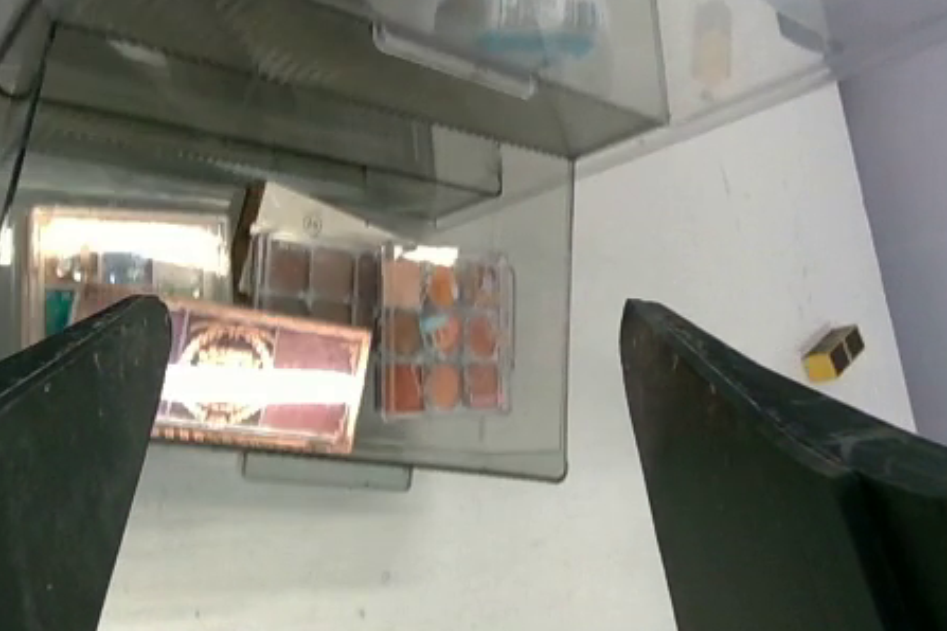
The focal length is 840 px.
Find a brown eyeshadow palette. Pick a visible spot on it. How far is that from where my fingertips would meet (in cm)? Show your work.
Where the fingertips would meet: pixel (390, 317), depth: about 14.9 cm
Brown eyeshadow palette: pixel (443, 341), depth: about 34.3 cm
Forward = object depth - fingertip depth = 34.3 - 14.9 = 19.4 cm
Right of the fingertips: about 1.5 cm
Down from the fingertips: about 3.2 cm
Straight-line distance = sqrt(forward^2 + right^2 + down^2) = sqrt(19.4^2 + 1.5^2 + 3.2^2) = 19.7 cm
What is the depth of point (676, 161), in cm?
64.9
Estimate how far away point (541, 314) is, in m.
0.378
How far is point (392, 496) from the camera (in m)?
0.403
